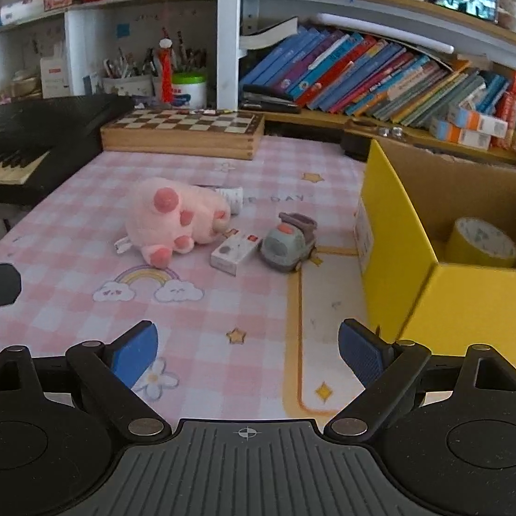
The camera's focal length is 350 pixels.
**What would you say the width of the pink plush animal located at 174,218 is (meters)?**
about 0.104 meters

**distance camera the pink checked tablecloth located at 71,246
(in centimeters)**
about 36.6 centimeters

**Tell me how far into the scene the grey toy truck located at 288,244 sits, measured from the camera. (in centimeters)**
about 33.1 centimeters

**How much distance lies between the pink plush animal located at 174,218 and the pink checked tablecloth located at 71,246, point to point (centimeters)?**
about 14.4 centimeters

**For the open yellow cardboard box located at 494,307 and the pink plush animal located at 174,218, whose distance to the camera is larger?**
the pink plush animal

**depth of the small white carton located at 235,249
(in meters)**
about 0.350 meters

